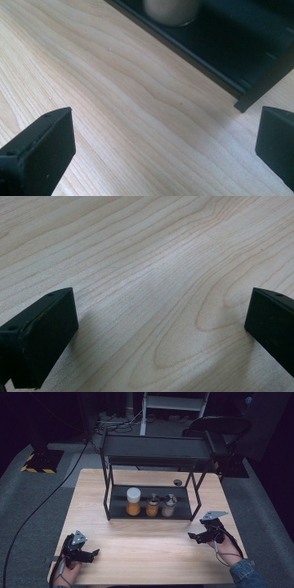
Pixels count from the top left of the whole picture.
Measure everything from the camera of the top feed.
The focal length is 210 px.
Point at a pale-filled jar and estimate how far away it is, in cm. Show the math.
Position in the image: (173, 2)
Edge pixels: (143, 6), (199, 6)
Apparent size = 199 - 143 = 56 px
Physical size ~ 5.9 cm
Distance = focal length * physical size / apparent size = 210 * 5.9 / 56 = 22.1 cm
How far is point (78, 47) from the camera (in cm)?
22.2
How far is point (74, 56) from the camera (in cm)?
21.8
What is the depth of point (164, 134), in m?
0.181
